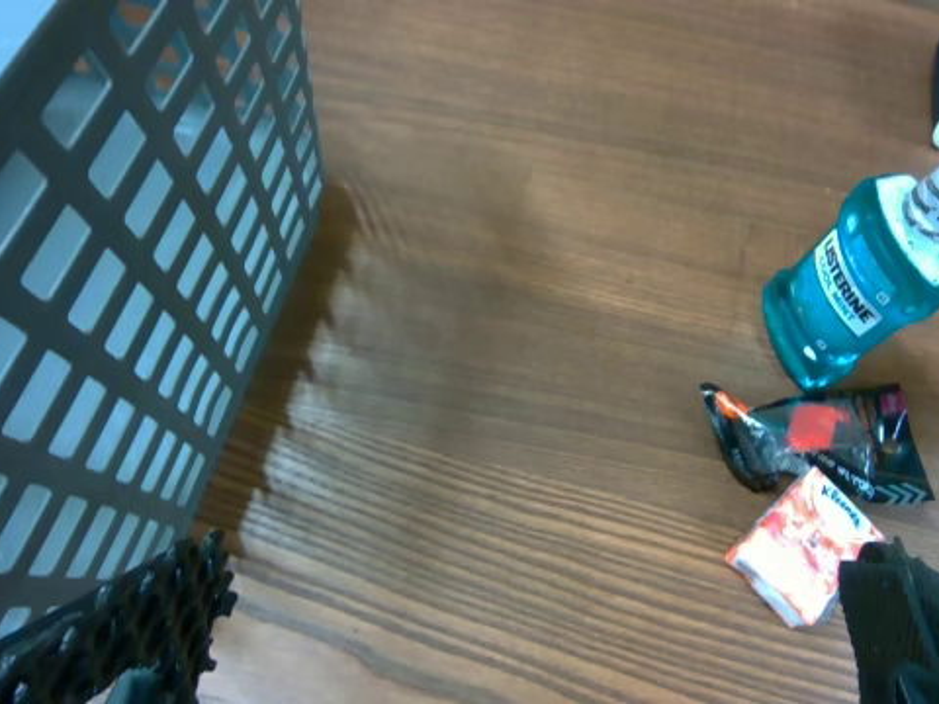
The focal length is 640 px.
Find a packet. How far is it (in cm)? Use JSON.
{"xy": [834, 431], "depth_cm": 37.7}
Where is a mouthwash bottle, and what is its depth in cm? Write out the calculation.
Pixel: (881, 272)
Edges: (841, 211), (938, 308)
Size in pixels = √((938 − 841)² + (308 − 211)²) = 137 px
Actual size ≈ 6.7 cm
Depth = focal length × actual size / size in pixels = 640 × 6.7 / 137 = 31.3 cm
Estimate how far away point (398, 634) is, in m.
0.340
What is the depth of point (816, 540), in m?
0.344
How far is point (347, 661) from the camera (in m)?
0.333
